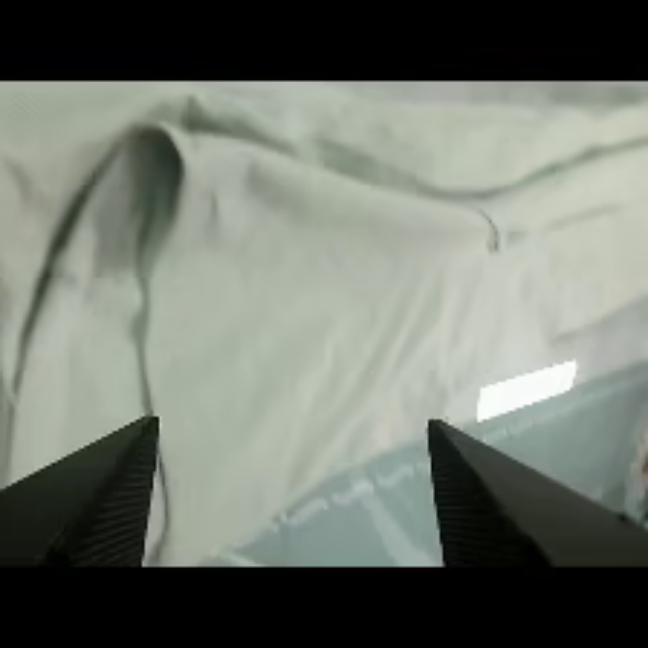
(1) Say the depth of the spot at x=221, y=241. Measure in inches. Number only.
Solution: 9.9
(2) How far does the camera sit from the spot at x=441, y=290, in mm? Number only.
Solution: 362
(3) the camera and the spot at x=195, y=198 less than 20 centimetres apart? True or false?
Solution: false
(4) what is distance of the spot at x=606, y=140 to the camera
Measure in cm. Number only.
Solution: 44.1
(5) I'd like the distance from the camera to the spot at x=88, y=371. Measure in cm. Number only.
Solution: 22.9
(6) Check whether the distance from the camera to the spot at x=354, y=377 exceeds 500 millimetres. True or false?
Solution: false
